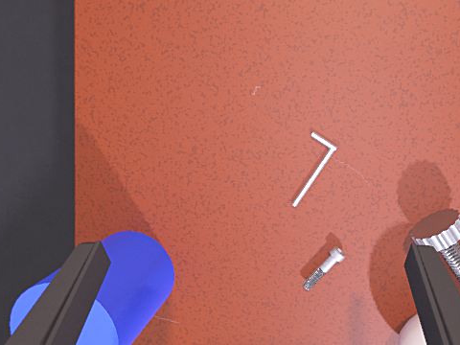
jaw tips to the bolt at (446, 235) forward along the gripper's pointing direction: 0.05 meters
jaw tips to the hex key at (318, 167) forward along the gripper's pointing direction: 0.09 meters
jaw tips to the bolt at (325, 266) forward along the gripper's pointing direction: 0.06 meters
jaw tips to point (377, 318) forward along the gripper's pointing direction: 0.04 meters
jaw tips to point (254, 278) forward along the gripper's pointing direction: 0.06 meters
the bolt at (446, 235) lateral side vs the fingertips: right
